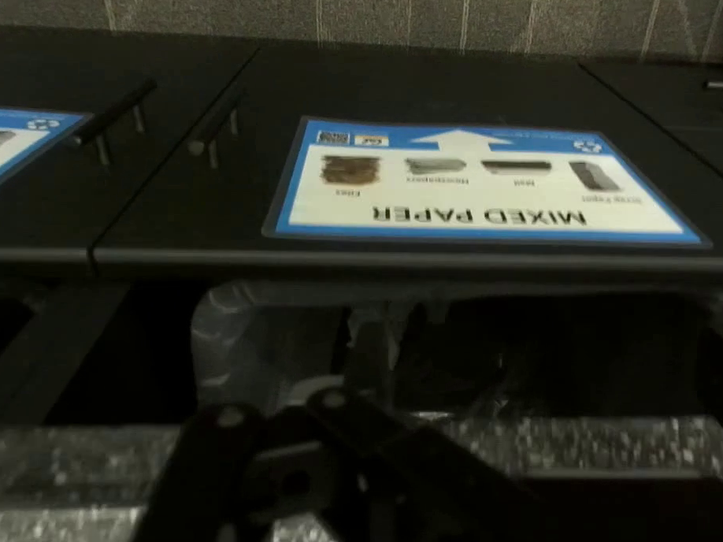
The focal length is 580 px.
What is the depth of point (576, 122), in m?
0.597
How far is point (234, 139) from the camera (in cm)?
48.6
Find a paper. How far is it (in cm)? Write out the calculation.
Position in the image: (413, 182)
Edge pixels: (288, 176), (652, 188)
Apparent span = sqrt((652 - 288)**2 + (188 - 176)**2) = 364 px
True span ~ 28.2 cm
Distance = focal length * true span / apparent span = 580 * 28.2 / 364 = 44.9 cm
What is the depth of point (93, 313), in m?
0.311
